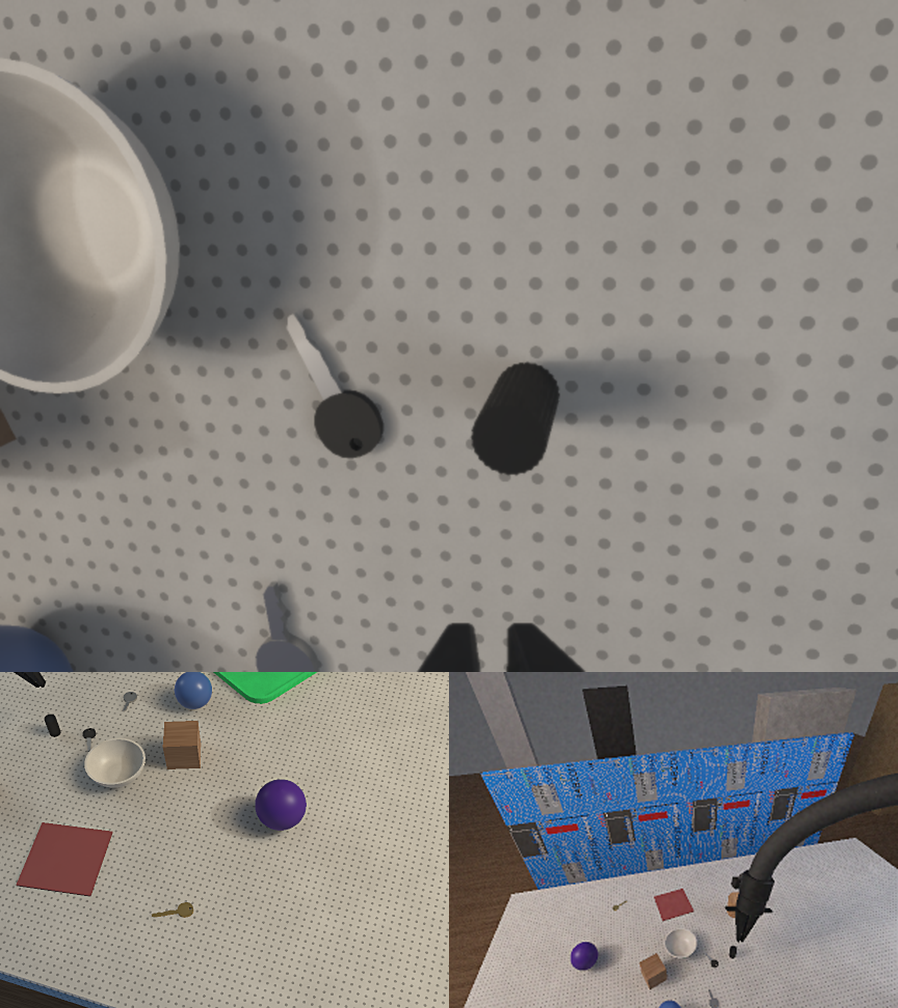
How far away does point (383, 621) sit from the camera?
8.56 inches

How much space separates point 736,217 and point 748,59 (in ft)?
0.11

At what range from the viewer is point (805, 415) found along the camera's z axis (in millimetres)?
169

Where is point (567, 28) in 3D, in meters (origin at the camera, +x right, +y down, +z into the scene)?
(0.027, -0.071, 0.159)

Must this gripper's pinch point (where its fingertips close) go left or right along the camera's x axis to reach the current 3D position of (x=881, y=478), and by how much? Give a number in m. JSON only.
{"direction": "right", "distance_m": 0.099}

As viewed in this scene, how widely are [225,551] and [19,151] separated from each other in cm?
13.6

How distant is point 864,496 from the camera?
0.562 ft

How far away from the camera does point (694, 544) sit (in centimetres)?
18.5

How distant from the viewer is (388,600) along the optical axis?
0.705 ft

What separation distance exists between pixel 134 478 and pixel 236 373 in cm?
5.7

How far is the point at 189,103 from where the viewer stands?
0.19m

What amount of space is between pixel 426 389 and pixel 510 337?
0.03 meters

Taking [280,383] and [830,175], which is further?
[280,383]

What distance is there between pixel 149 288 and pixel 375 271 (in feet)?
0.22

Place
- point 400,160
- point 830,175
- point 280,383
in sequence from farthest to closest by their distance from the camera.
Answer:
point 280,383 > point 400,160 > point 830,175

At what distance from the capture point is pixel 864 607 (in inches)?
7.03

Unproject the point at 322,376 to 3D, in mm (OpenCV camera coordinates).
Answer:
(-36, 11, 196)

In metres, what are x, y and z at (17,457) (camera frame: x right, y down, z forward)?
(-0.148, 0.042, 0.236)

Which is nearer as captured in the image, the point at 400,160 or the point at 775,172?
the point at 775,172

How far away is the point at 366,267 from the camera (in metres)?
0.19

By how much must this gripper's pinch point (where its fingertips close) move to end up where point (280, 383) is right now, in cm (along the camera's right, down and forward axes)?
(-5.6, -3.7, 9.2)

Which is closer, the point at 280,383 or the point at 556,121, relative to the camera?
the point at 556,121

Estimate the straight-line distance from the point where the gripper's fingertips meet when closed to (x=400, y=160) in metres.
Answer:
0.12

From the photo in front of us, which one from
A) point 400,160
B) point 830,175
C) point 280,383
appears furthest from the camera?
point 280,383

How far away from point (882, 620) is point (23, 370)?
0.24m

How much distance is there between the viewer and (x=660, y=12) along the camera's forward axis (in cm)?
15.4
